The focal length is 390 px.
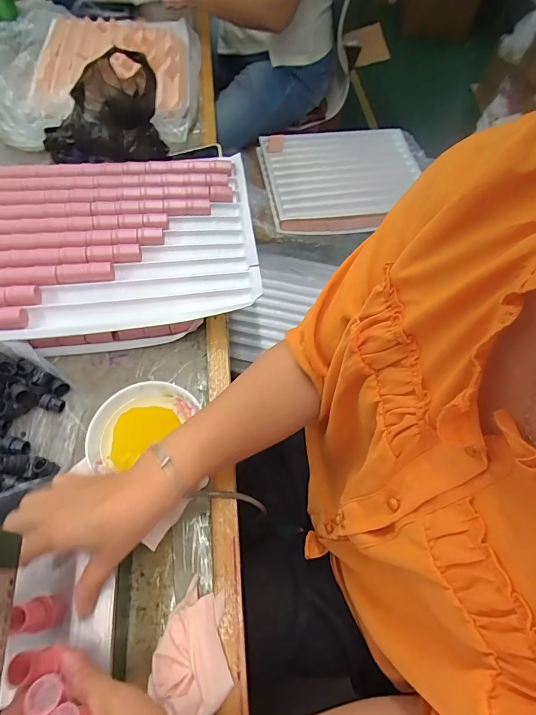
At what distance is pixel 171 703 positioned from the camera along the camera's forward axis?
1.126 ft

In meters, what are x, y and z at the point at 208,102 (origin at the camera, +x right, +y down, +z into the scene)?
(-0.125, -0.538, 0.824)

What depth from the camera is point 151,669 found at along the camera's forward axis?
0.364m

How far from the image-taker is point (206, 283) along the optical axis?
1.722ft

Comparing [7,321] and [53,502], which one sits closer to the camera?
[53,502]

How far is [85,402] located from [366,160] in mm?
931

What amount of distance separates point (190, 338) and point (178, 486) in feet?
0.817

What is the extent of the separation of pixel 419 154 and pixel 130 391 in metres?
1.068

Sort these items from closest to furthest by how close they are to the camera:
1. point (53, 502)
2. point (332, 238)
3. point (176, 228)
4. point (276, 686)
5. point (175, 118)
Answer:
1. point (53, 502)
2. point (276, 686)
3. point (176, 228)
4. point (175, 118)
5. point (332, 238)

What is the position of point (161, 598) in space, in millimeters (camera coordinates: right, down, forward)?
(-109, 245, 399)

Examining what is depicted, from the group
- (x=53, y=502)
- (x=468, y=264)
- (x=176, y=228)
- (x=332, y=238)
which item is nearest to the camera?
(x=468, y=264)

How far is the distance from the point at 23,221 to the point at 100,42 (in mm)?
573

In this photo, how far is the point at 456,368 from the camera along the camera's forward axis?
0.768ft

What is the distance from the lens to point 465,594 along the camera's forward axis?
8.90 inches

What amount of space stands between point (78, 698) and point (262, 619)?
0.860 feet

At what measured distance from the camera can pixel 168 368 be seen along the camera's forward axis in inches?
20.79

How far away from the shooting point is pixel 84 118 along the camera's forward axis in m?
0.621

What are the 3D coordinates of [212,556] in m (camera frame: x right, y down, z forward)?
(-0.057, 0.205, 0.402)

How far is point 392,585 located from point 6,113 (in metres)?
0.910

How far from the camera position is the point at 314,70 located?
1088 millimetres

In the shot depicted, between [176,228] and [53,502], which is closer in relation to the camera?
[53,502]

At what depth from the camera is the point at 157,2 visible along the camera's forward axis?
0.939 metres
